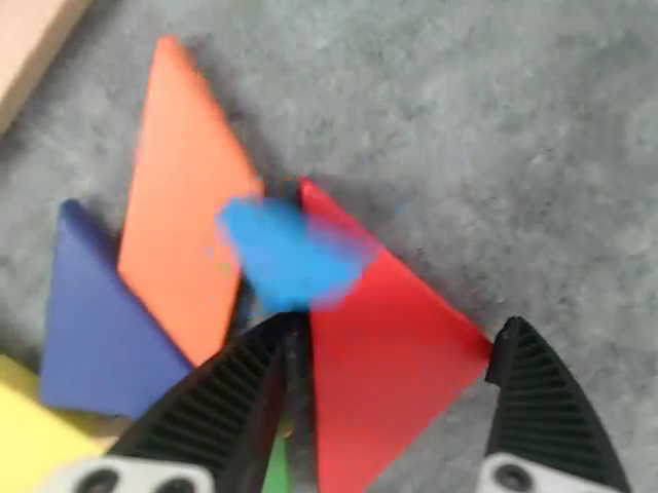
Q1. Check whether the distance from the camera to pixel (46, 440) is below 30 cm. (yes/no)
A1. Yes.

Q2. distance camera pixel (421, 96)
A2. The range from the camera to pixel (421, 96) is 10.6 cm.

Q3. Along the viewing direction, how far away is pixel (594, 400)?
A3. From the lens, pixel (594, 400) is about 14.3 cm away.

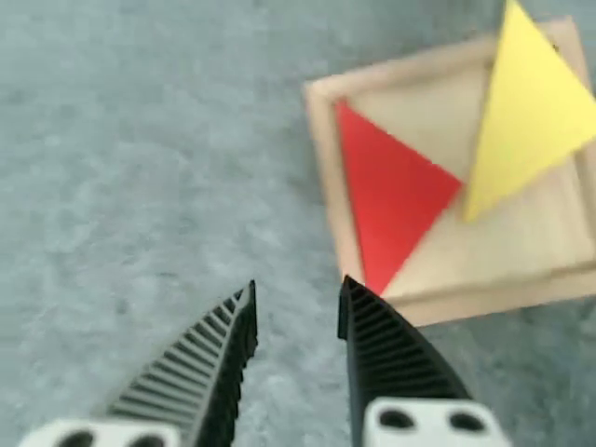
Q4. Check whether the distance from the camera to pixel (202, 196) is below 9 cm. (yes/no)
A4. No.

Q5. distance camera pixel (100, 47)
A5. The range from the camera to pixel (100, 47) is 20.5 cm.

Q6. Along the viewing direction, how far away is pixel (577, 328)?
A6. From the lens, pixel (577, 328) is about 17.8 cm away.

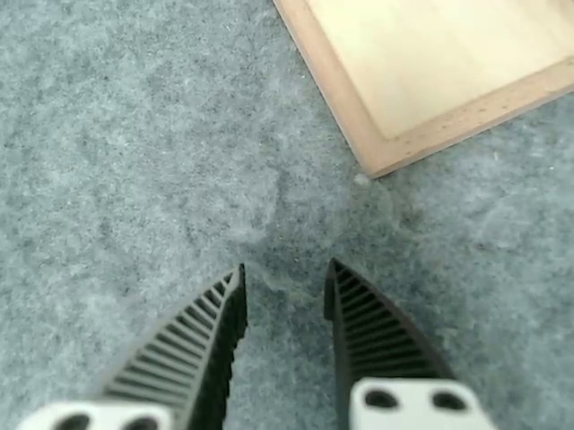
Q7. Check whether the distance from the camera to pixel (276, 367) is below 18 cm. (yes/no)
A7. Yes.

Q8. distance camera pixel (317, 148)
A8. The range from the camera to pixel (317, 148) is 14.1 cm.

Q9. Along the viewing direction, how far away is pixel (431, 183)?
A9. From the lens, pixel (431, 183) is about 13.3 cm away.

